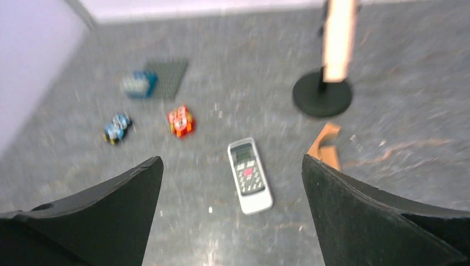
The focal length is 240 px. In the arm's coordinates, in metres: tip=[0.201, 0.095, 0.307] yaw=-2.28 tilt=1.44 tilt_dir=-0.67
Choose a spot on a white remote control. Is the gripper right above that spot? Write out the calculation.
White remote control: pixel (255, 197)
Where the gripper would land: (282, 234)
Error right in the picture ≈ -0.038 m
Error up in the picture ≈ 0.061 m
Picture right, in the arm's axes = (cos(yaw), sin(yaw)) = (cos(-2.28), sin(-2.28)) = (-0.651, -0.759)
Picture up, in the arm's axes = (-sin(yaw), cos(yaw)) = (0.759, -0.651)
Move = error right · picture right + error up · picture up = -0.038 · (-0.651, -0.759) + 0.061 · (0.759, -0.651) = (0.071, -0.011) m
New position = tip + move = (0.201, 0.095) + (0.071, -0.011) = (0.272, 0.084) m
Distance to move = √(0.071² + (-0.011)²) = 0.072 m
Lined up (within 0.02 m)? 0.072 ≥ 0.02, so no
